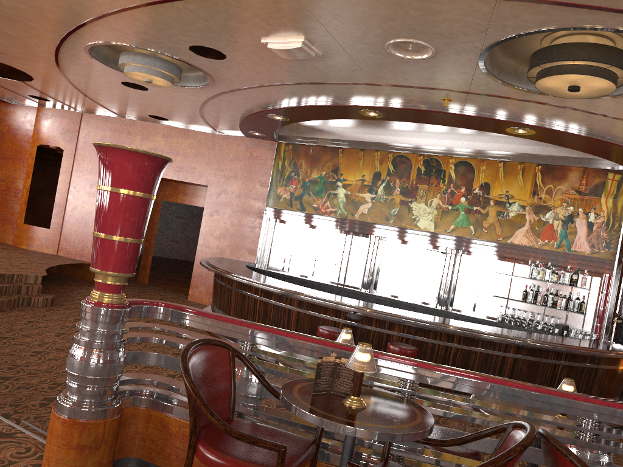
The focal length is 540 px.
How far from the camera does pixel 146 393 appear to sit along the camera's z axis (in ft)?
9.54

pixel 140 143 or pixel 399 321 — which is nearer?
pixel 399 321

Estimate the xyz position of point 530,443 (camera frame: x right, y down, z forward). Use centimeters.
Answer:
(76, 70, 186)

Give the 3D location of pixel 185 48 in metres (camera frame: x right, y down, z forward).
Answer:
(-1.42, -2.17, 6.07)

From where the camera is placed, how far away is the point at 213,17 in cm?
501

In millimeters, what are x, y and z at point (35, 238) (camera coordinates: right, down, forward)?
(-6047, -64, 11824)

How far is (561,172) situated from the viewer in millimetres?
8356

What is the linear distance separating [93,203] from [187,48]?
6564mm

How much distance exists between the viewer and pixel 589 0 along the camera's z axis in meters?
3.52

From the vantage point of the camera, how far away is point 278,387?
2.72 meters

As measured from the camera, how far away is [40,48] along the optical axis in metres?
7.23

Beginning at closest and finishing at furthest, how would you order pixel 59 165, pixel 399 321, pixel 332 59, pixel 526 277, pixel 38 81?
pixel 332 59 < pixel 399 321 < pixel 526 277 < pixel 38 81 < pixel 59 165

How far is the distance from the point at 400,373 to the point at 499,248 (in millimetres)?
6689

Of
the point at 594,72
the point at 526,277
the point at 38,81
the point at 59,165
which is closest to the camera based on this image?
the point at 594,72

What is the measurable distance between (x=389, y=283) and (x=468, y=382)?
24.1ft

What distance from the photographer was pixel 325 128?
10.1 m

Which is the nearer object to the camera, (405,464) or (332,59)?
(405,464)

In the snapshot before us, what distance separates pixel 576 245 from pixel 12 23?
8174 millimetres

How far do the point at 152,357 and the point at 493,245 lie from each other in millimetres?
6954

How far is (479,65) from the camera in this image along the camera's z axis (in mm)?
4983

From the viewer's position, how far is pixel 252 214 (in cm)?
1095

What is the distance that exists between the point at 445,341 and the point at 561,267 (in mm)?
3170
